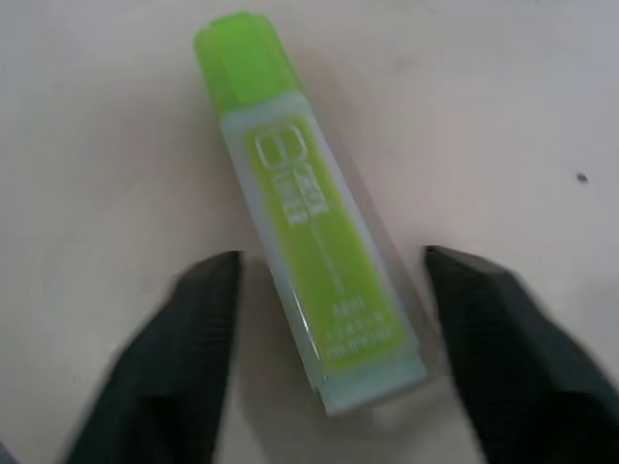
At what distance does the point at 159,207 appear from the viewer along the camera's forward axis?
0.111 m

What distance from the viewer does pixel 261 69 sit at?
0.106 meters

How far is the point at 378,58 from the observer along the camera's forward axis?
0.424 ft

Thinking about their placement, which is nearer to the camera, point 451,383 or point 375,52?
point 451,383

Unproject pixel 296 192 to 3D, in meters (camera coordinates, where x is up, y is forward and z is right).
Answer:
(0.009, 0.095, -0.003)

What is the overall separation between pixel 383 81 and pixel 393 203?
41 millimetres

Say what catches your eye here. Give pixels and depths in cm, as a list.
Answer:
- lime-green marker (306, 212): 9.4 cm

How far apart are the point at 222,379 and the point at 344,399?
1.05 inches

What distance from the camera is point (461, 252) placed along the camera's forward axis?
9.9 cm

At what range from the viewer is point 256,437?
89mm

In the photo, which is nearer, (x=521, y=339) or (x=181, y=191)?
(x=521, y=339)

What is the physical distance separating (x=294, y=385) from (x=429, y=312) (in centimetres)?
3.8

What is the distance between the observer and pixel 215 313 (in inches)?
3.42

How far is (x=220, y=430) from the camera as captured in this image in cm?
8.5

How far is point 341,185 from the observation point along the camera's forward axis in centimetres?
9.7

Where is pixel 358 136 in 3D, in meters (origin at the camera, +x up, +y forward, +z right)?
(0.028, 0.120, 0.014)

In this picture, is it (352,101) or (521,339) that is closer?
(521,339)

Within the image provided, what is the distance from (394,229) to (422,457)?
5.4 cm
